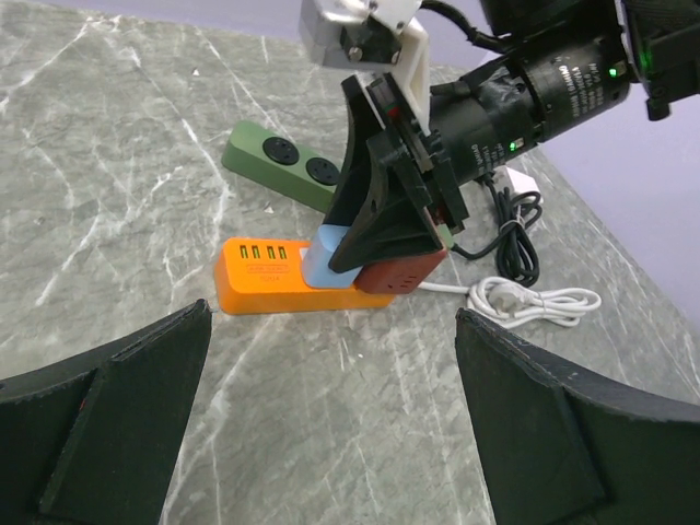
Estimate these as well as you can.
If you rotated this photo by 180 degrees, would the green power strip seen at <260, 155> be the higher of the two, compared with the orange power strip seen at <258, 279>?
no

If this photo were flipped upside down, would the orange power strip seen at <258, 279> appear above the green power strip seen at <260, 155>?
yes

